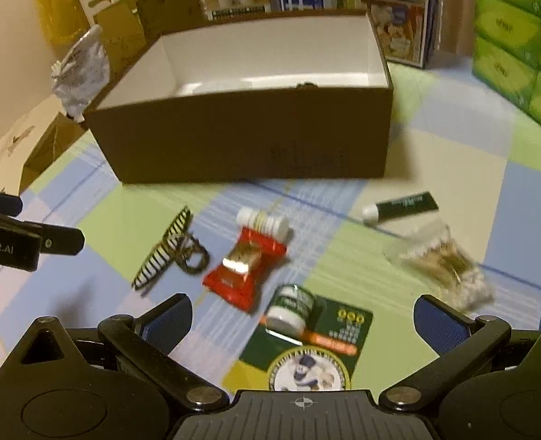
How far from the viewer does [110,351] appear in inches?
3.14

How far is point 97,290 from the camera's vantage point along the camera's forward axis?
1.064ft

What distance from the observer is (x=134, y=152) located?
14.78 inches

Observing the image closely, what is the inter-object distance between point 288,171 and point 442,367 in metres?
0.319

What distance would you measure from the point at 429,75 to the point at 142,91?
1.505ft

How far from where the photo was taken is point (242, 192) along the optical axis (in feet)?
1.261

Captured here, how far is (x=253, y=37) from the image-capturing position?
47.6 cm

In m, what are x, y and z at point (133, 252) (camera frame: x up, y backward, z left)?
(-0.036, -0.351, 0.151)

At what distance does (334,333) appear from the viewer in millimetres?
262

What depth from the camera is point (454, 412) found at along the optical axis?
0.154ft

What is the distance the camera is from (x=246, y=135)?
13.27 inches

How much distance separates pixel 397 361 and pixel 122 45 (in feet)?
4.485

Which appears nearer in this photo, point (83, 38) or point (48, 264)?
point (48, 264)

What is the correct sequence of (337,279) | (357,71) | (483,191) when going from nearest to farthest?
1. (337,279)
2. (483,191)
3. (357,71)

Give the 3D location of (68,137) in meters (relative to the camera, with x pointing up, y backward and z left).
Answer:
(0.213, -0.771, 0.544)

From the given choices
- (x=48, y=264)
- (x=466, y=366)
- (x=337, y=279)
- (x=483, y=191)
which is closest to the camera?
(x=466, y=366)

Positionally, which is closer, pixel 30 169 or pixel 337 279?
pixel 337 279

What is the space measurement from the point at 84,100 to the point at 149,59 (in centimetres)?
82.2

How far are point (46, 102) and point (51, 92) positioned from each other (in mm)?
87

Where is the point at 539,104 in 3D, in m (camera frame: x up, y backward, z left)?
(0.168, -0.355, -0.384)

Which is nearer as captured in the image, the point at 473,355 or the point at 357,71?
the point at 473,355

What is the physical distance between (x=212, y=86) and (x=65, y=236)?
386mm

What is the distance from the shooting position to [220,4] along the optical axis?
1.841ft
